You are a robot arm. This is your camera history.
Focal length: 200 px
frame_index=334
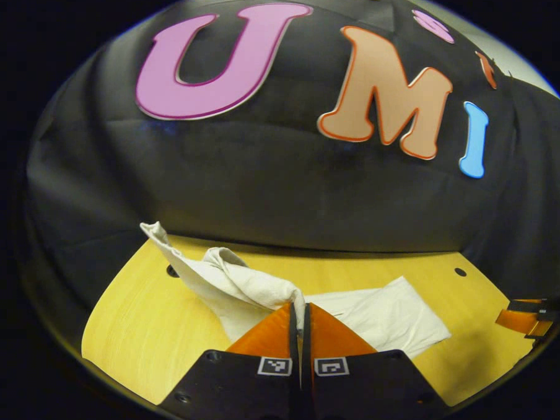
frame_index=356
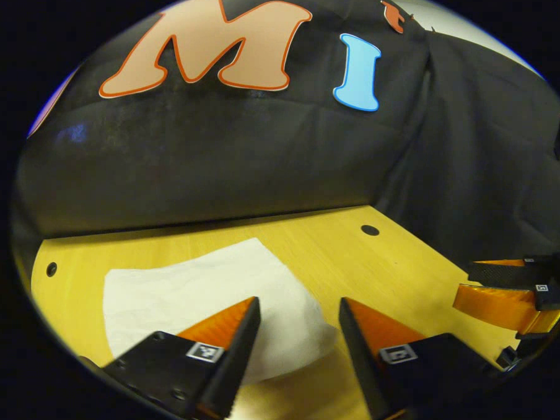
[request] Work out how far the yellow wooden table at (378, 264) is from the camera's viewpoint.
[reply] 354 millimeters
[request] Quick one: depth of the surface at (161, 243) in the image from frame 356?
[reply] 345 millimeters
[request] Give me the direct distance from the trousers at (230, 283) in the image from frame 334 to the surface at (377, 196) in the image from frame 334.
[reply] 343 millimeters
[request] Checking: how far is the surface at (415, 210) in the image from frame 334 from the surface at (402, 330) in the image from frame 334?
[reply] 310 millimeters
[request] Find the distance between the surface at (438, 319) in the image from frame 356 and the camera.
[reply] 211 millimeters
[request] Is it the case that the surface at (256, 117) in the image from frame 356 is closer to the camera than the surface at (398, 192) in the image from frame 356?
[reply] Yep
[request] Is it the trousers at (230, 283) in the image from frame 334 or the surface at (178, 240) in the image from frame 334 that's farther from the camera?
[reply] The surface at (178, 240) in the image from frame 334
